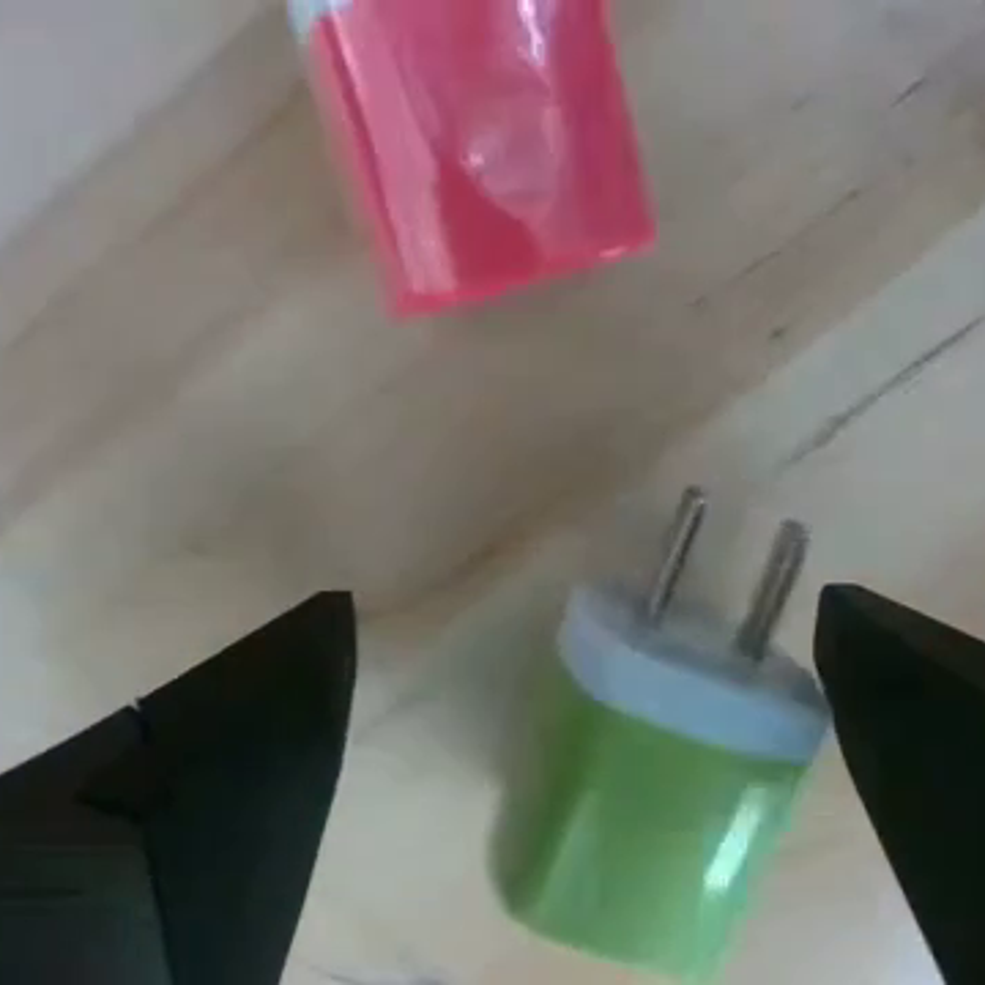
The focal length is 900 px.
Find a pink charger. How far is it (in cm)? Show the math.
Position in the image: (471, 151)
Edges: (342, 161), (625, 98)
Span in pixels = sqrt((625 - 342)**2 + (161 - 98)**2) = 290 px
Physical span ~ 2.9 cm
Depth = focal length * physical span / span in pixels = 900 * 2.9 / 290 = 9.0 cm
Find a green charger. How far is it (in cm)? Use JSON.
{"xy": [663, 781], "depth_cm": 9.6}
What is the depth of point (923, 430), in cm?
12.2
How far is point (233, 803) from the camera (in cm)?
7.2
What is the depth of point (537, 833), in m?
0.10
